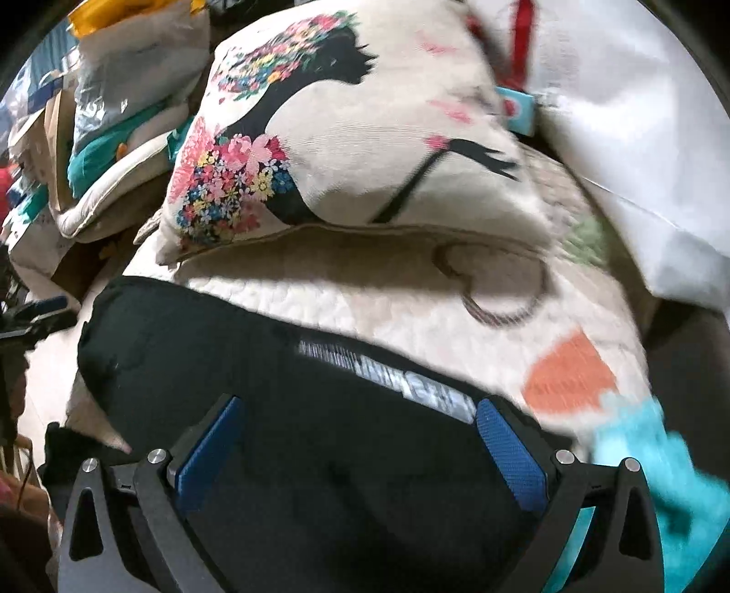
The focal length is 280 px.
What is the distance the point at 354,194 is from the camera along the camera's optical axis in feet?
0.646

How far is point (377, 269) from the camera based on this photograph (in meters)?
0.266

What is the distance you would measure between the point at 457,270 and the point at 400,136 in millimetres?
136

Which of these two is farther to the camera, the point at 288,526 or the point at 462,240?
the point at 462,240

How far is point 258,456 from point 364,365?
0.101 meters

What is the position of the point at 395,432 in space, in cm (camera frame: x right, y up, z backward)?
(2.2, -7.3, -16.3)

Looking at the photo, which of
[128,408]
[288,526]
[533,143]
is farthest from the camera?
[533,143]

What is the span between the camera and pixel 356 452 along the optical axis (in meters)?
0.162

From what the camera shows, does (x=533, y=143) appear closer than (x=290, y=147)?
No

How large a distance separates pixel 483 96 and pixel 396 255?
19.4cm

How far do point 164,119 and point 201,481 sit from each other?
28.42 inches

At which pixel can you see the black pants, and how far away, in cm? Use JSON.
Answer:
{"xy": [320, 456], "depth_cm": 16.5}

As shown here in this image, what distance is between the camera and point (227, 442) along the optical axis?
8.9 centimetres

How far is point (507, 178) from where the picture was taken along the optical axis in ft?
0.616

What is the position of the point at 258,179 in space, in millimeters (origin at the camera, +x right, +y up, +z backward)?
(-86, 113, -205)

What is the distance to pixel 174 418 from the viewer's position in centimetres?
18.2

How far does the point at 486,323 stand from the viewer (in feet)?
0.739

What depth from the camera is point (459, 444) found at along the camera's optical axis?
158 mm
